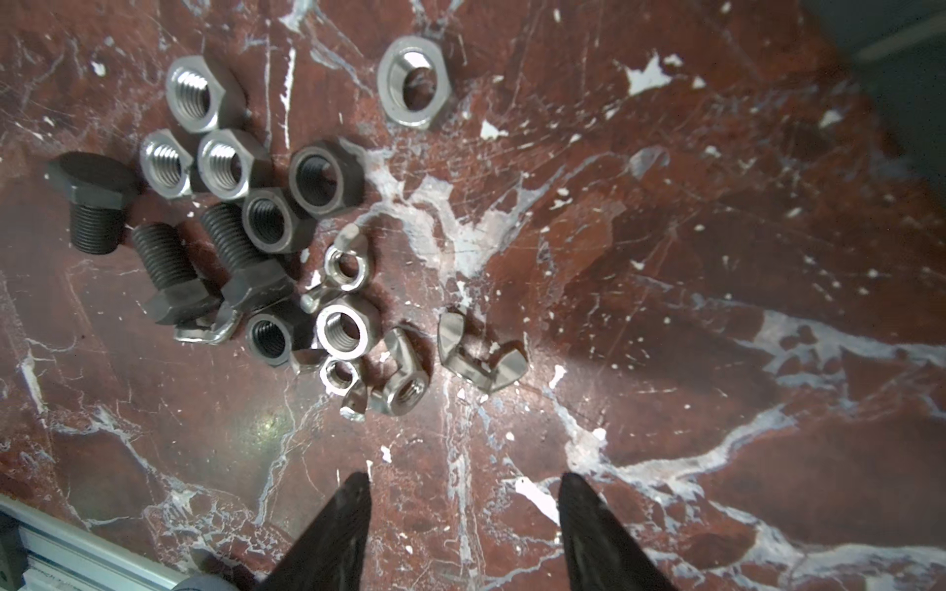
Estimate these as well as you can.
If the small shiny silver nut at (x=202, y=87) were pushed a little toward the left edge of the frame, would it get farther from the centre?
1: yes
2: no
1: yes
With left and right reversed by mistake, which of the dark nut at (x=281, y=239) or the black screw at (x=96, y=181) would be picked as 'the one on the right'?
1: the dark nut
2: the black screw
2: the black screw
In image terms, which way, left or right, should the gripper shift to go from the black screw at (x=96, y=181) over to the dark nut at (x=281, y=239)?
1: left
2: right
2: right
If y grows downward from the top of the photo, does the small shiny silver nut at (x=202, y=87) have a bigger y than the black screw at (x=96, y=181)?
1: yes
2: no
2: no
